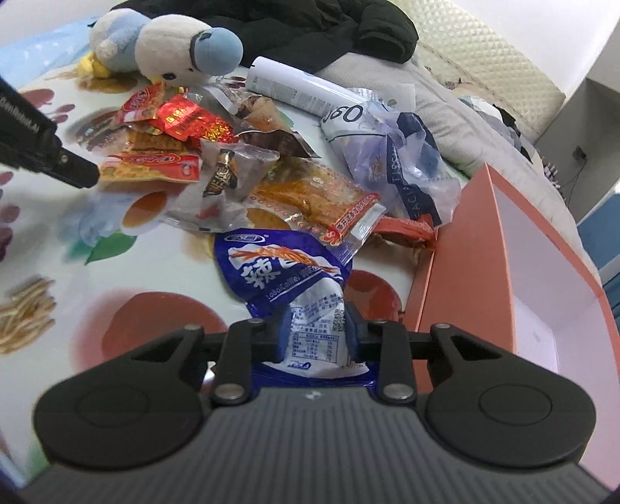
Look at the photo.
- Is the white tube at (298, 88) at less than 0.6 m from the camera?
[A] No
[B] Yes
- B
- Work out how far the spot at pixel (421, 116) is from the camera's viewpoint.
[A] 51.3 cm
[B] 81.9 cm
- A
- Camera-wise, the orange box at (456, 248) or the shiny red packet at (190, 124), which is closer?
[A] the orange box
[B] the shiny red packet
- A
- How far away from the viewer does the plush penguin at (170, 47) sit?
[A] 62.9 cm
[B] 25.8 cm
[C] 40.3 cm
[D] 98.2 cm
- B
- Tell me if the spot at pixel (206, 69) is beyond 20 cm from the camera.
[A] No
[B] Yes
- B
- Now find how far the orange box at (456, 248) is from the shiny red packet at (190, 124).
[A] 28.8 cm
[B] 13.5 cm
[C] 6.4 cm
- A
